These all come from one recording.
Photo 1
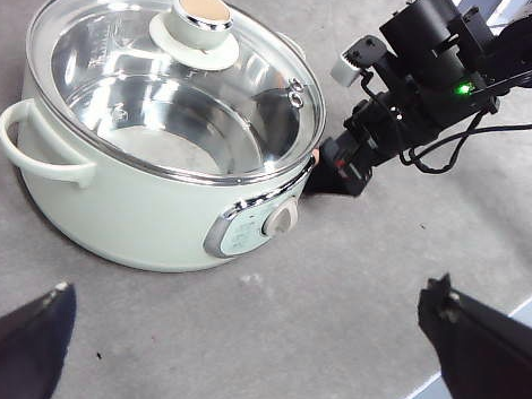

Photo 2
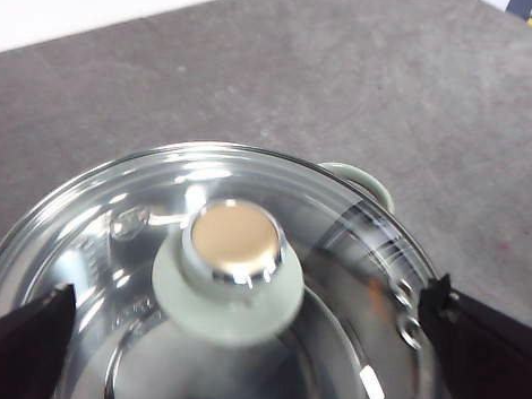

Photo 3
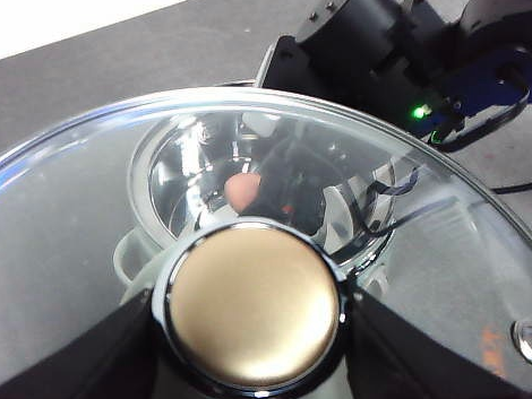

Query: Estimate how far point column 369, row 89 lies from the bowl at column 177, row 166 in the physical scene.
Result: 16.2 cm
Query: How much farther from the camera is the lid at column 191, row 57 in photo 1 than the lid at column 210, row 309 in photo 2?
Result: 14.1 cm
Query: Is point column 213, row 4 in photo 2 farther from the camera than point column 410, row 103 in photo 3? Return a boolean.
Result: true
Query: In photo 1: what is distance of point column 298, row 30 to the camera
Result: 80.3 cm
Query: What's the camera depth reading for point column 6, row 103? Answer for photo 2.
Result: 56.5 cm
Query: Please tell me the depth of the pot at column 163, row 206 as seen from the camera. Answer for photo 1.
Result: 35.6 cm
